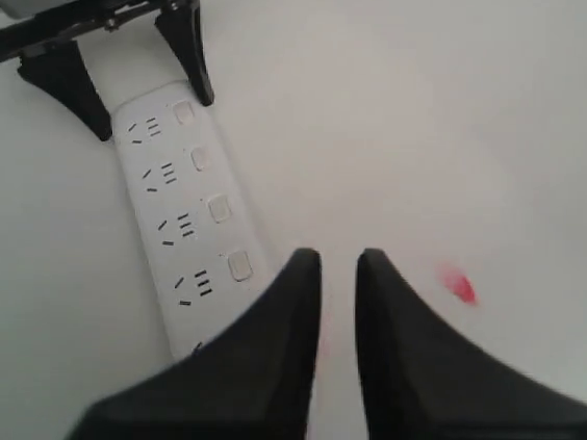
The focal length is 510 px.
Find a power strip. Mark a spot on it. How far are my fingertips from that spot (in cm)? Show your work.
Where the fingertips would meet: at (338, 313), depth ≈ 12.0 cm
Power strip: at (206, 257), depth ≈ 33.1 cm
Forward = object depth − fingertip depth = 33.1 − 12.0 = 21.1 cm
Right of the fingertips ≈ -8.2 cm
Down from the fingertips ≈ 2.3 cm
Total distance = √(forward² + right² + down²) = √(21.1² + (-8.2)² + 2.3²) = 22.8 cm
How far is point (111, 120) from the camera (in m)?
0.385
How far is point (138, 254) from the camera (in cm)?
36.5
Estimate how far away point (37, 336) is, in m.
0.349
